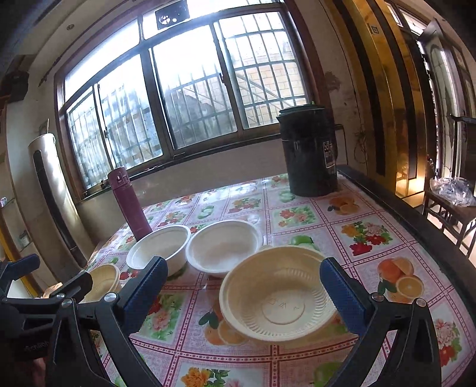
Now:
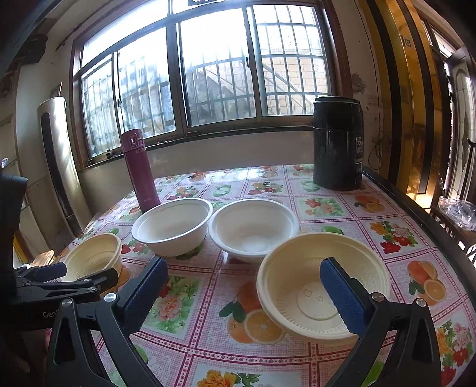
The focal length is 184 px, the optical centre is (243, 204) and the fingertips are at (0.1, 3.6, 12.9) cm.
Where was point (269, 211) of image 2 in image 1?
[240, 230]
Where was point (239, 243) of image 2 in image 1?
[216, 261]
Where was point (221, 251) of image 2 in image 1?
[201, 270]
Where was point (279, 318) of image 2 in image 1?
[238, 327]
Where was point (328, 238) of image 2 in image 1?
[286, 250]
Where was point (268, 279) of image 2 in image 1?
[230, 293]
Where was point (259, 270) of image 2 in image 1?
[221, 287]
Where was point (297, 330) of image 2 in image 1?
[254, 336]
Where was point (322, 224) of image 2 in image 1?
[292, 234]
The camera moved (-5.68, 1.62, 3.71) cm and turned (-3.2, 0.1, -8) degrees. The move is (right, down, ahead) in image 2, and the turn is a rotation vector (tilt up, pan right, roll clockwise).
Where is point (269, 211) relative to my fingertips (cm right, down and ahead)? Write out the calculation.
Match in image 1: (240, 230)
Lens distortion: small
With the camera's turn undone = (240, 230) rotated by (3.2, -0.1, 8) degrees = (237, 219)
Parallax in x = 237 − 269 = -32 px
Pixels from centre = 237 − 243 = -6 px
Depth = (focal length × move right − pixels from centre × move ahead) ÷ parallax = (184 × (-5.68) − (-6) × 3.71) ÷ (-32) = (-1045.12 − (-22.26)) ÷ (-32) = -1022.86 ÷ (-32) = 32.0 cm
Right of the camera = (x − centre x) × depth ÷ focal length = (269 − 243) × 32.0 ÷ 184 = 4.5 cm
Down from the camera = (y − centre y) × depth ÷ focal length = (211 − 204) × 32.0 ÷ 184 = 1.2 cm
From the fingertips = (right, down, depth) − fingertips = (4.5, 1.2, 32.0) − (0.1, 3.6, 12.9) = (4.4, -2.4, 19.1) cm
Between the fingers? no
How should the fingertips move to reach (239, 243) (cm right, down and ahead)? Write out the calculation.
Match in image 1: (216, 261)
Lens distortion: small
With the camera's turn undone = (216, 261) rotated by (3.2, -0.1, 8) degrees = (209, 246)
Parallax in x = 209 − 239 = -30 px
Pixels from centre = 209 − 243 = -34 px
Depth = (focal length × move right − pixels from centre × move ahead) ÷ parallax = (184 × (-5.68) − (-34) × 3.71) ÷ (-30) = (-1045.12 − (-126.14)) ÷ (-30) = -918.98 ÷ (-30) = 30.6 cm
Right of the camera = (x − centre x) × depth ÷ focal length = (239 − 243) × 30.6 ÷ 184 = -0.7 cm
Down from the camera = (y − centre y) × depth ÷ focal length = (243 − 204) × 30.6 ÷ 184 = 6.5 cm
From the fingertips = (right, down, depth) − fingertips = (-0.7, 6.5, 30.6) − (0.1, 3.6, 12.9) = (-0.8, 2.9, 17.7) cm
Between the fingers? no
